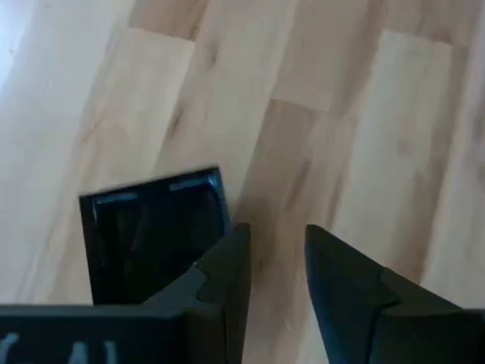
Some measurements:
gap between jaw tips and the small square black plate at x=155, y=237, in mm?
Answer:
64mm
